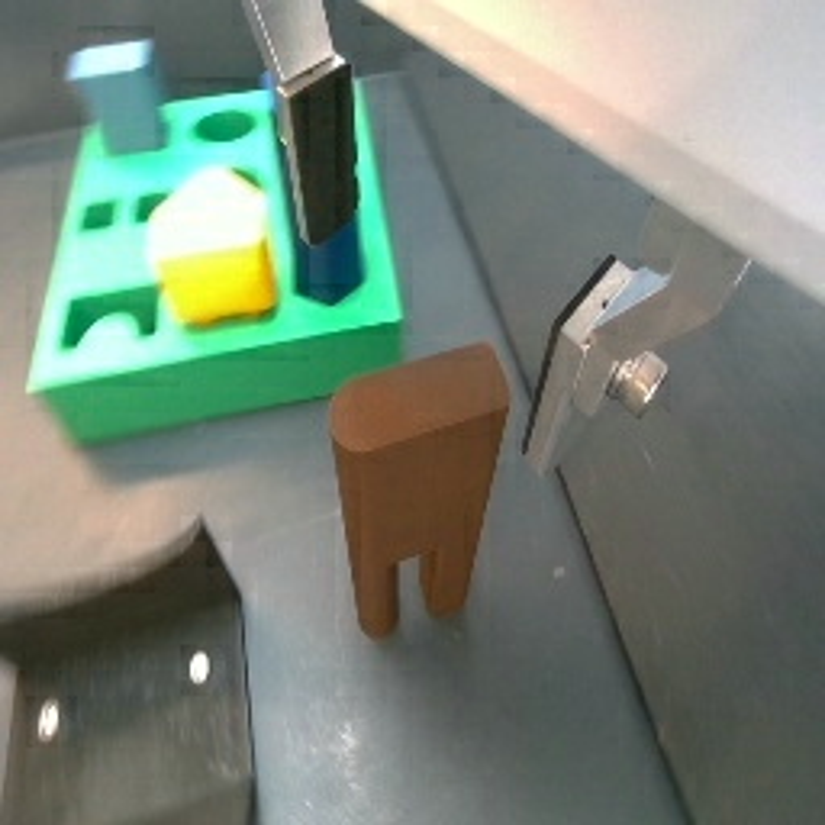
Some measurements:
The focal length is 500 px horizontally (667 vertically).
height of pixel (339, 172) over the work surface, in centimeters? 19.8 cm
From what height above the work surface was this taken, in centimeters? 29.1 cm
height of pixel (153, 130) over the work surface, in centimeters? 6.3 cm
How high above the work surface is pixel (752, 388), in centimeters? 9.0 cm
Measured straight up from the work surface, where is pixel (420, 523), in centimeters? 10.0 cm
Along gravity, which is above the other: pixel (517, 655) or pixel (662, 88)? pixel (662, 88)
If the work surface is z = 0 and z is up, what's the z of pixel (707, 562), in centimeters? 5.0 cm
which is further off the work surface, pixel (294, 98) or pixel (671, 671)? pixel (294, 98)
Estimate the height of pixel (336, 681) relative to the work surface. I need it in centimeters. 0.0 cm
